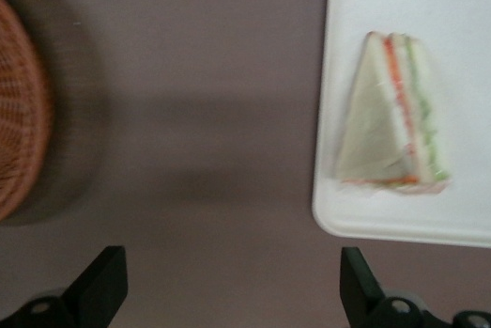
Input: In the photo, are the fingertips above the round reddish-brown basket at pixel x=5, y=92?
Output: no
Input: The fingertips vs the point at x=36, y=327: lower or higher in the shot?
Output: higher
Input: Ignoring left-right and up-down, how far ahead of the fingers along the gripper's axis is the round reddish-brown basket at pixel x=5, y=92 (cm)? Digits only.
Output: 22.1
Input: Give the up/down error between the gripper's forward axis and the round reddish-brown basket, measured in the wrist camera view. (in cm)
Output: 6.0 up
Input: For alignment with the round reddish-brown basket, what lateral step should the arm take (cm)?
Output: 25.1 left
